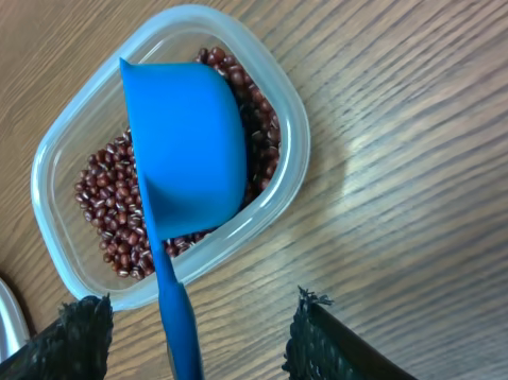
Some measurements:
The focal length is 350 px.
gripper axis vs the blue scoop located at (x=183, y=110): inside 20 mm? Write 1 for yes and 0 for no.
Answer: 0
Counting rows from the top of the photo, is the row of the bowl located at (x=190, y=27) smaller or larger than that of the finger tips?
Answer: The row number is smaller for the bowl located at (x=190, y=27).
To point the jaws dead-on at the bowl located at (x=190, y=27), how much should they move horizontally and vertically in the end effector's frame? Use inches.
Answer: The gripper should go 0.3 in to the left and 2.9 in up.
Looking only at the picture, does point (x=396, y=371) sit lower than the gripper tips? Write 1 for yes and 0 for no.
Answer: 1.
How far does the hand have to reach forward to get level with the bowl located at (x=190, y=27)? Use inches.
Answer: Approximately 4.4 in.
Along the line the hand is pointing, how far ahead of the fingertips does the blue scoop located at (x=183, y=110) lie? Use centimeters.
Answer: About 7.0 cm, forward only.
